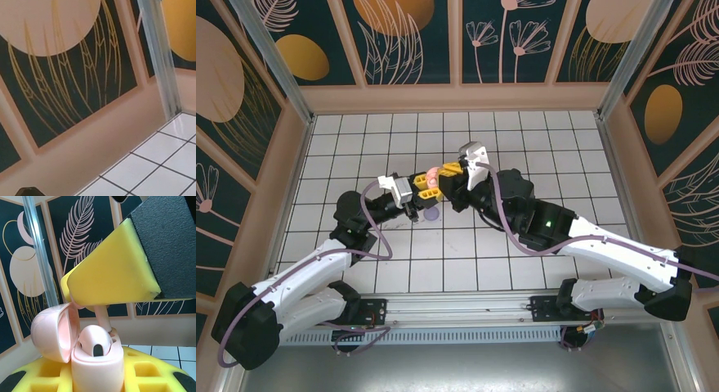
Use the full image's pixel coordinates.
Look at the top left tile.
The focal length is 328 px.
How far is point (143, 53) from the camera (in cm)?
84.8
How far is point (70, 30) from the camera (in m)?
0.69
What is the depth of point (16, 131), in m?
0.67
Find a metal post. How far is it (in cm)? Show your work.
Position in the image: (158, 33)
Endpoints: (144, 31), (165, 26)
Apparent span = √((165 − 144)² + (31 − 26)²) = 22 px
Real span ≈ 5.3 cm
Depth = focal length × real span ÷ apparent span = 328 × 5.3 ÷ 22 = 79.0 cm
